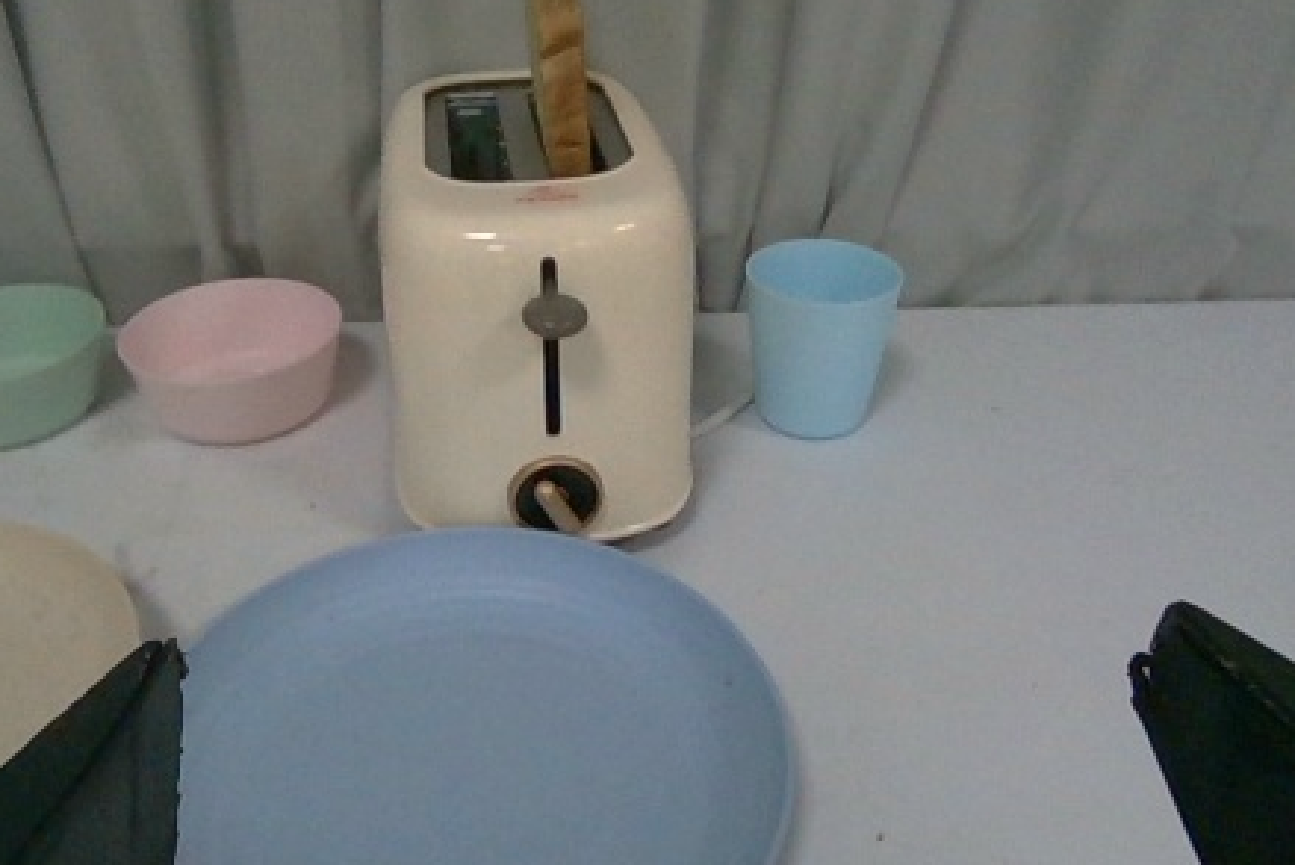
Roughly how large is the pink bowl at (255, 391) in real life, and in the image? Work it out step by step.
Physical size: about 11.0 cm
Edges: (122, 360), (334, 360)
Size in pixels = 334 - 122 = 212 px
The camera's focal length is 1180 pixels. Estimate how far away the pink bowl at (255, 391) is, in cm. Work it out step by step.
Depth = focal length * physical size / size in pixels = 1180 * 11.0 / 212 = 61.2 cm
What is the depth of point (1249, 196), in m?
0.671
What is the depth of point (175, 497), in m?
0.571
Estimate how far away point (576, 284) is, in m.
0.456
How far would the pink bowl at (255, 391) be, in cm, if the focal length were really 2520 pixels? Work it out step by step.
Depth = focal length * physical size / size in pixels = 2520 * 11.0 / 212 = 130.8 cm
